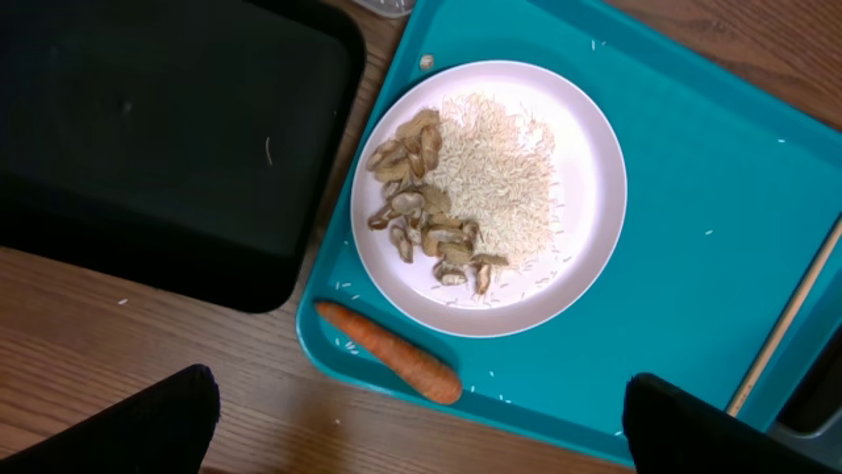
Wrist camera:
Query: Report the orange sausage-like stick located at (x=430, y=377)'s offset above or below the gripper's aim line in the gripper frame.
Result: down 0.154 metres
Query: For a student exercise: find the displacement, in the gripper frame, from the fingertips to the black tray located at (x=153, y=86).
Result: left 0.164 metres, then up 0.042 metres, then forward 0.203 metres
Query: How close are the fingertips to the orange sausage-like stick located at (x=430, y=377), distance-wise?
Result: about 0.224 metres
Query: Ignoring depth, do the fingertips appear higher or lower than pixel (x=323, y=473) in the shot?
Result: higher
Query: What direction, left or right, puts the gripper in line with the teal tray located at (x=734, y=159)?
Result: right
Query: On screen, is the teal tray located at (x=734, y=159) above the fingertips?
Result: yes
